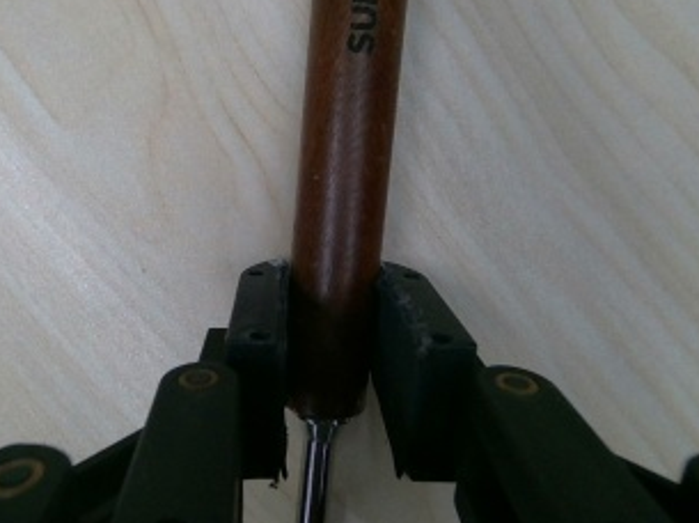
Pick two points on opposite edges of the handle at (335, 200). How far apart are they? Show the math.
Real size ≈ 1.4 cm
Opposite edges: (299, 198), (386, 205)
Size in the image = √((386 − 299)² + (205 − 198)²) = 87 px
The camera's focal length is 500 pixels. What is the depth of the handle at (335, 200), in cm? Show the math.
Depth = focal length × real size ÷ size in the image = 500 × 1.4 ÷ 87 = 8.0 cm
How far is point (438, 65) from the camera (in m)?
0.107
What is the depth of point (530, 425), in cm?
5.8
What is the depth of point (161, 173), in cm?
11.0
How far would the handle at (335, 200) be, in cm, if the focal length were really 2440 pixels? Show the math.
Depth = focal length × real size ÷ size in the image = 2440 × 1.4 ÷ 87 = 39.3 cm
